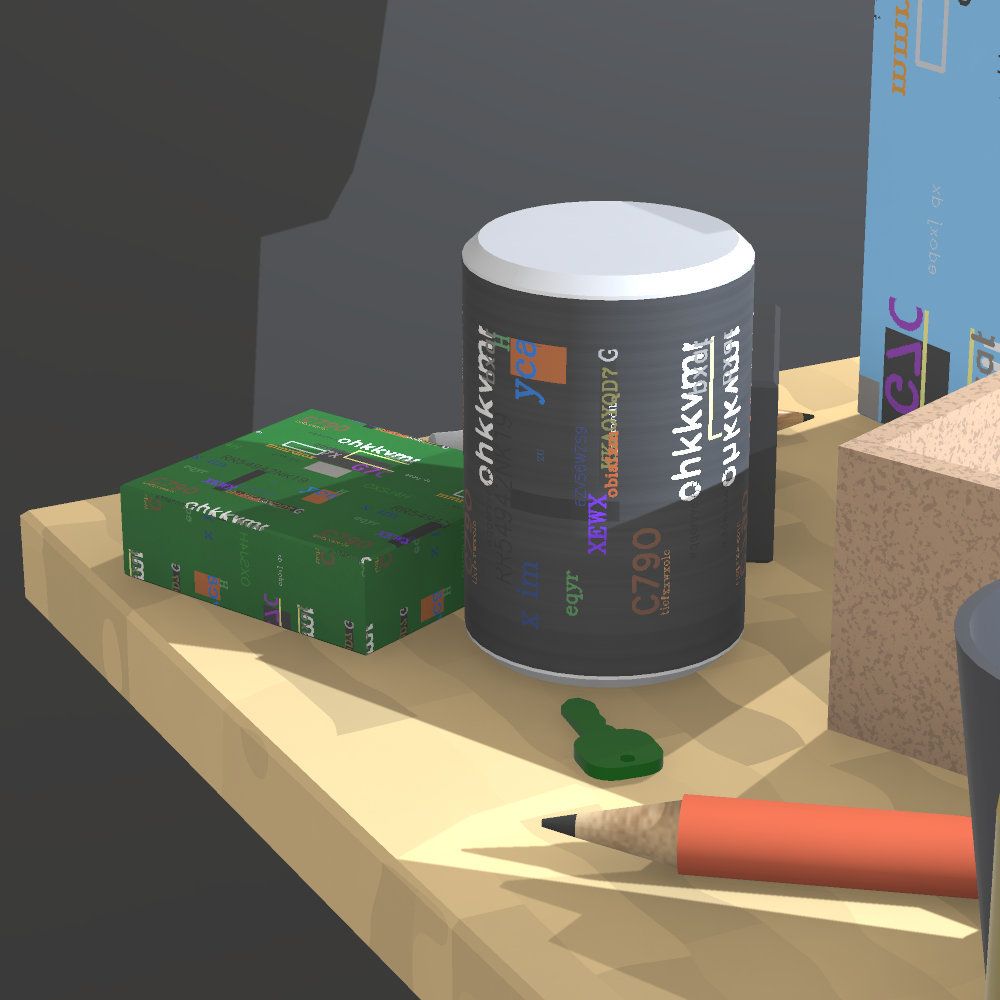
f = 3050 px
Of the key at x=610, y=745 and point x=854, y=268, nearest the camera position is the key at x=610, y=745.
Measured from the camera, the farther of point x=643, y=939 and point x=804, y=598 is point x=804, y=598.
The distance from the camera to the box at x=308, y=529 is 80.8 cm.
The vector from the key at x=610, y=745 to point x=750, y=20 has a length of 60.4 cm.
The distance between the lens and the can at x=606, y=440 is 75.1 cm.
